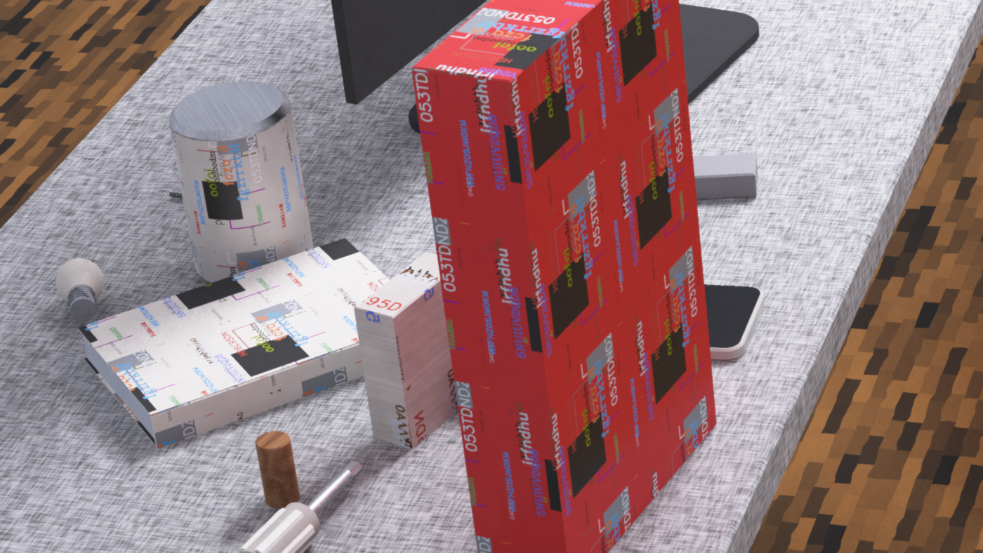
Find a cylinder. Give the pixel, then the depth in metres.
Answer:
(277,469), 1.690 metres

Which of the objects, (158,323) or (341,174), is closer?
(158,323)

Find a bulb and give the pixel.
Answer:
[80,287]

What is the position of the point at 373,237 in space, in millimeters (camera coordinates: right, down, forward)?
(-73, -24, 1959)

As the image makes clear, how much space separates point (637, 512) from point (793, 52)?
55.7cm

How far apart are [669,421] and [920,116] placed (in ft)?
1.41

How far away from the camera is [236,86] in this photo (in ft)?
6.28

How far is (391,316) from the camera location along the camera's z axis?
5.573 ft

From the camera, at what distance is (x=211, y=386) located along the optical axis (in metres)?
1.78

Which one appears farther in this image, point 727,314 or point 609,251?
point 727,314

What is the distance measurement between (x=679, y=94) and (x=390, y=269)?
353 millimetres

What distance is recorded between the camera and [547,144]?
1500 millimetres

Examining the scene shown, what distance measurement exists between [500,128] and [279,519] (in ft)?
0.95

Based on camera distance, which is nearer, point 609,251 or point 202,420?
point 609,251

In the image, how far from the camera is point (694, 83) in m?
2.07

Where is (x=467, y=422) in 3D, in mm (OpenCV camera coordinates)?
(-12, 73, 1578)

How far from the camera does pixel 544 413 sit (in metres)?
1.55

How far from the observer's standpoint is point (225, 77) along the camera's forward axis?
2187 millimetres

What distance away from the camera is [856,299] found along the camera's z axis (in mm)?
1868
